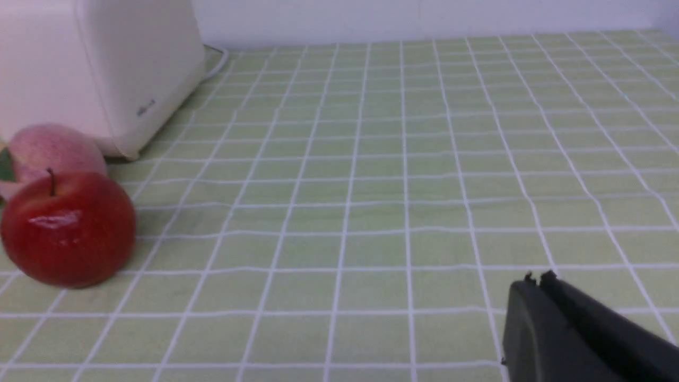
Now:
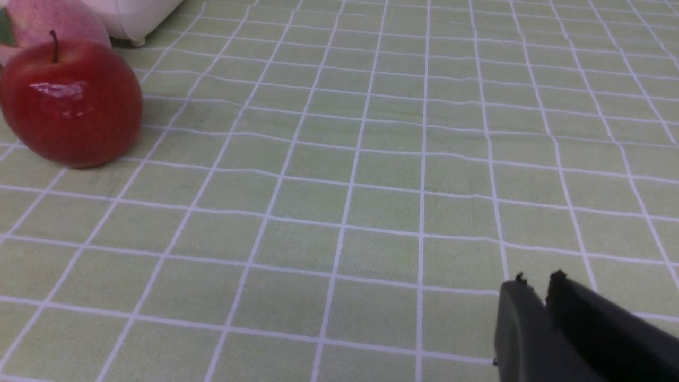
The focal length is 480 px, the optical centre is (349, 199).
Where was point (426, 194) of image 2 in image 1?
[413, 270]
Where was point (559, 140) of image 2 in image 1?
[537, 201]
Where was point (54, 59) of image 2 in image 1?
[51, 193]
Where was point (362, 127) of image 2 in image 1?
[347, 211]
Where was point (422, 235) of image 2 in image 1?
[411, 312]
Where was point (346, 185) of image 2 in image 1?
[334, 271]
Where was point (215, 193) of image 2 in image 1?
[208, 296]
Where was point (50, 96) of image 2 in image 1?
[48, 228]
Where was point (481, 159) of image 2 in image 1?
[463, 229]
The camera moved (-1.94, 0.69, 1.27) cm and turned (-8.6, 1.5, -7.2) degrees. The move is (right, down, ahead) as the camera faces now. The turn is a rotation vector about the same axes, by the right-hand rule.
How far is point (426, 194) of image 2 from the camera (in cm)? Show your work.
Match in image 1: (413, 270)
Lens distortion: small
Corrected for the turn = (413, 270) rotated by (8.6, -1.5, 7.2) degrees = (395, 204)
Shift in x = 395 - 426 = -31 px
Pixels from centre = 395 - 349 = 46 px
Depth = (focal length · move right - pixels from centre · move ahead) / shift = (480 · (-1.94) - 46 · 1.27) / (-31) = (-931.2 - 58.42) / (-31) = -989.62 / (-31) = 31.9 cm
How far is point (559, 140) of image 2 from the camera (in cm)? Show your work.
Match in image 1: (537, 201)
Lens distortion: small
Corrected for the turn = (537, 201) rotated by (8.6, -1.5, 7.2) degrees = (527, 152)
Shift in x = 527 - 559 = -32 px
Pixels from centre = 527 - 349 = 178 px
Depth = (focal length · move right - pixels from centre · move ahead) / shift = (480 · (-1.94) - 178 · 1.27) / (-32) = (-931.2 - 226.06) / (-32) = -1157.26 / (-32) = 36.2 cm
